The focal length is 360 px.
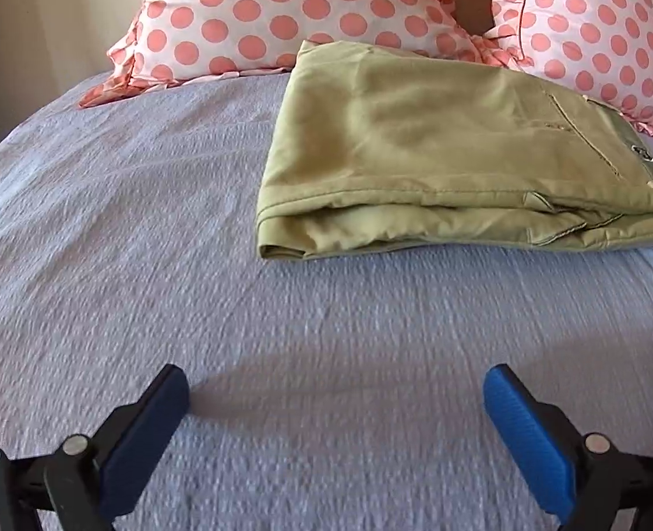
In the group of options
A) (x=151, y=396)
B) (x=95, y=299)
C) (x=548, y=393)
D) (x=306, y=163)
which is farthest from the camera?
(x=306, y=163)

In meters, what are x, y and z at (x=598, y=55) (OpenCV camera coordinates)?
(0.344, -0.272, 0.296)

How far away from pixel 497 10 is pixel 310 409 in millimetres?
556

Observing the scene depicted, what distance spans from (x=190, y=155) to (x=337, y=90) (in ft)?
0.369

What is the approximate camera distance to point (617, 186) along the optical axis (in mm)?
156

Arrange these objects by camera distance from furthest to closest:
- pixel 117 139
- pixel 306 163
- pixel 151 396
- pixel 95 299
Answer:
pixel 117 139
pixel 306 163
pixel 95 299
pixel 151 396

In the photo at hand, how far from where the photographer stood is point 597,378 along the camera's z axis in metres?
0.110

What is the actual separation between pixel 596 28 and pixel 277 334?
0.507 metres

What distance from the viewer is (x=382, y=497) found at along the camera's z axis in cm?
8.9

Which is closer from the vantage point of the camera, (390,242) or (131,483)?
(131,483)

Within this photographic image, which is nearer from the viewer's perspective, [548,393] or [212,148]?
[548,393]

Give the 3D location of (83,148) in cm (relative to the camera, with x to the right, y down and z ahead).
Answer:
(-20.4, -9.7, 23.7)

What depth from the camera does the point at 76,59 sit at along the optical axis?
460 mm

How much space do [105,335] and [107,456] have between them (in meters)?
0.075

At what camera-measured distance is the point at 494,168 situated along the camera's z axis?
17.3 cm

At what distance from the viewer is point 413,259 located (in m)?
0.157

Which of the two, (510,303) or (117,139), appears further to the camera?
(117,139)

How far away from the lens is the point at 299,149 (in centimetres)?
18.4

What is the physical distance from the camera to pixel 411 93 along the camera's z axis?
0.782ft

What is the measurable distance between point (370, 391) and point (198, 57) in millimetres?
369

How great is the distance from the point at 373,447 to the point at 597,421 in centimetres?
8.9

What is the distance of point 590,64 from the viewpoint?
30.7 cm

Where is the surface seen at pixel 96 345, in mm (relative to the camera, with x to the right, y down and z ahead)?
(-93, 32, 120)
